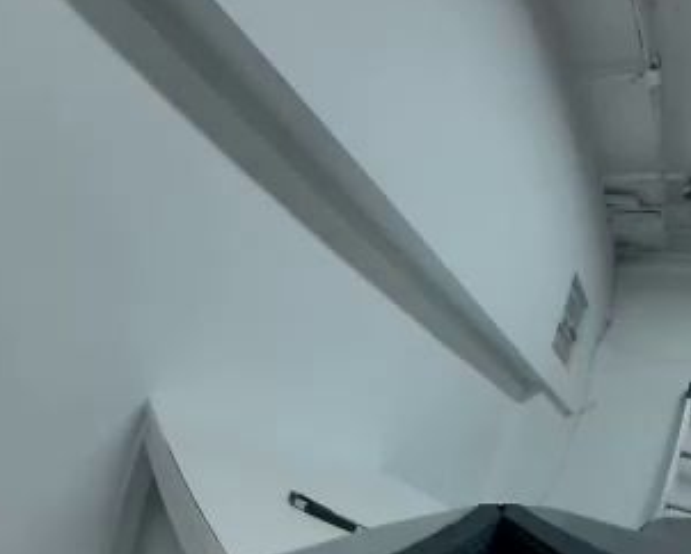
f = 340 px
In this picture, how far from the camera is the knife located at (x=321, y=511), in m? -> 0.58
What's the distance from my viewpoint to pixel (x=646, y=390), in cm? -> 164
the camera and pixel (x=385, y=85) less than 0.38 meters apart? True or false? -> False
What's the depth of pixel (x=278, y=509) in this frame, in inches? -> 22
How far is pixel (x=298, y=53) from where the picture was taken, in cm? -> 78
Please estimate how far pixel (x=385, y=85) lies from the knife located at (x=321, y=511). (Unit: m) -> 1.00
